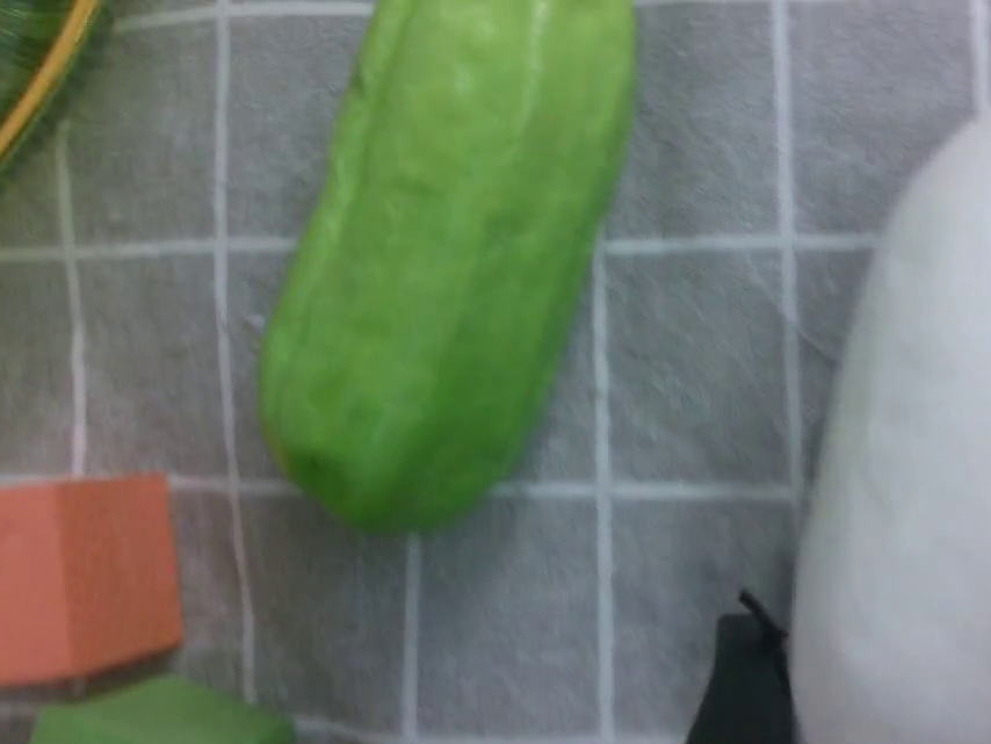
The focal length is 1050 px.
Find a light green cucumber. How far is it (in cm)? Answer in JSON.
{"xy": [416, 333], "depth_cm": 17.8}
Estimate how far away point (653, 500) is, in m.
0.22
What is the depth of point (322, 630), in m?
0.22
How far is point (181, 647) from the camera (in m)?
0.23
